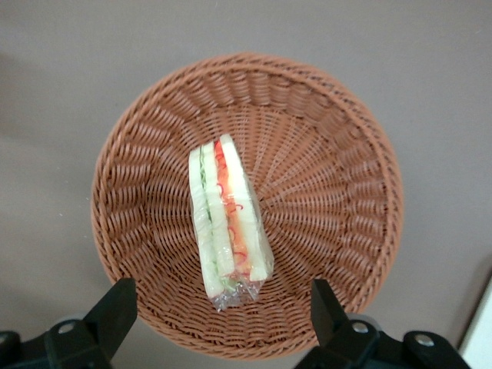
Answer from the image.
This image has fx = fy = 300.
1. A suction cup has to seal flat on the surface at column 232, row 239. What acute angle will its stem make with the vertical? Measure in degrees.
16
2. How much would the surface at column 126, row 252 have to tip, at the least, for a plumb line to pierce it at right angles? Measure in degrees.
60
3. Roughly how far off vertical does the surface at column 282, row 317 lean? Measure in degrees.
35
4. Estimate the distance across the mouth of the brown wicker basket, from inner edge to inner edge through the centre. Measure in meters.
0.273
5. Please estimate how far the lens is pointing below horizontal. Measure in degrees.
84
